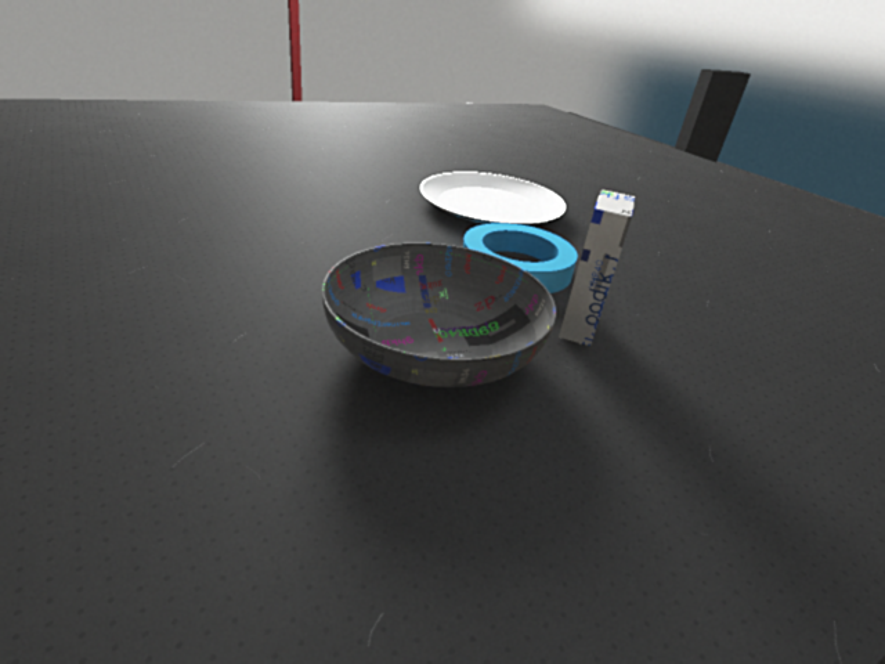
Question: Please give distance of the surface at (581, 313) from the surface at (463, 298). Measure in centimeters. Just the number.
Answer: 10

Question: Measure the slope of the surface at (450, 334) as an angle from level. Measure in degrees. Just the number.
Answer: 0

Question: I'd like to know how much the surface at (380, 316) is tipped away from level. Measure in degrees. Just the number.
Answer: 25

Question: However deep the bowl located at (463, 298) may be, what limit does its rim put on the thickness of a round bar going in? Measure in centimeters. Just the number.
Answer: 16

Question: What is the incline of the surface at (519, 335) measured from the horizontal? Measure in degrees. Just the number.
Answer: 36

